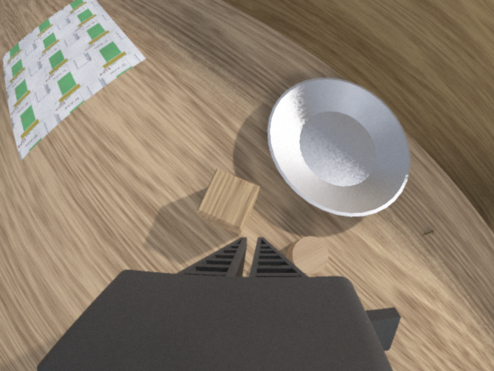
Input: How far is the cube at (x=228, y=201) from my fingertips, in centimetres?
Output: 7.3 cm away.
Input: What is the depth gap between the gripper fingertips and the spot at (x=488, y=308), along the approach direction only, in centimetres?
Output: The spot at (x=488, y=308) is 7.6 cm ahead.
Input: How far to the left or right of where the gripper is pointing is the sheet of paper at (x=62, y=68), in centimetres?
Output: Best guess: 28.7 cm to the left.
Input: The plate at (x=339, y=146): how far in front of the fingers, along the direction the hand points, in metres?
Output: 0.144 m in the pointing direction.
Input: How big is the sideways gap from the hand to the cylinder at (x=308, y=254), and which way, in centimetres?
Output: About 4.1 cm to the right.
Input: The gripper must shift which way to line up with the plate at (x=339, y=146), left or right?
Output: Right, as far as I can tell.
